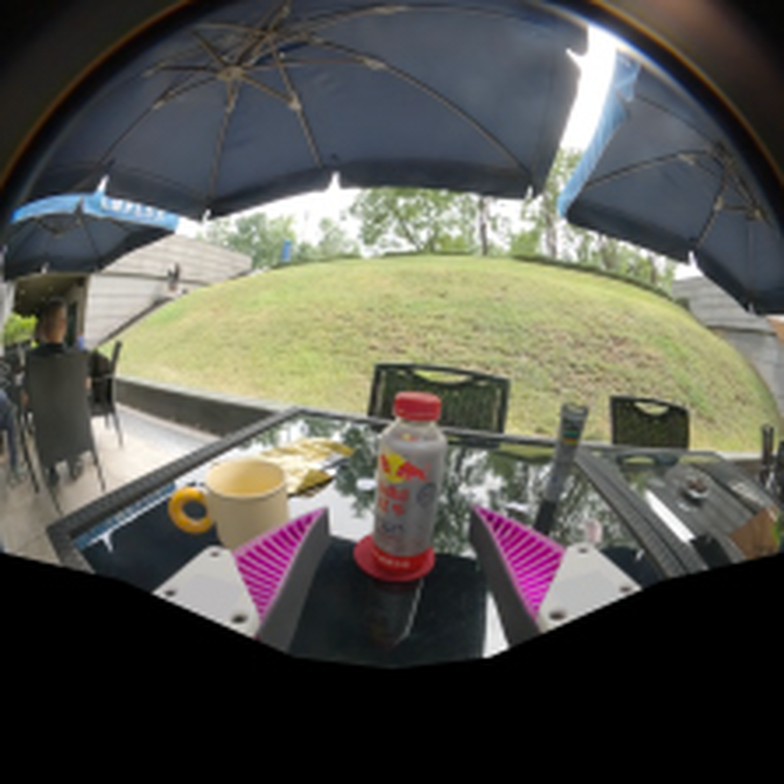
true width of the red-capped bottle = 5.0 cm
